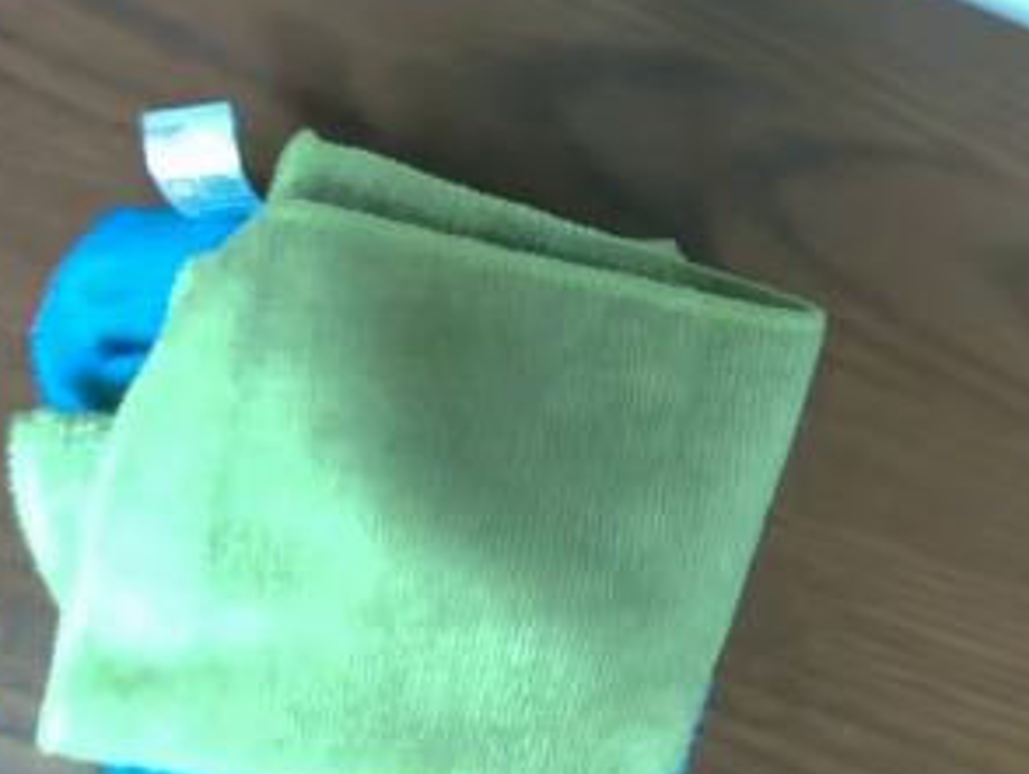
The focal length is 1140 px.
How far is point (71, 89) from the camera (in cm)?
35.1
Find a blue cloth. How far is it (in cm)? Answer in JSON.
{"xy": [117, 274], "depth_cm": 26.4}
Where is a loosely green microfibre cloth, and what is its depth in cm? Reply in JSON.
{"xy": [397, 523], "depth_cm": 24.1}
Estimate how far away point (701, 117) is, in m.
0.409
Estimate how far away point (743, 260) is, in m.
0.407
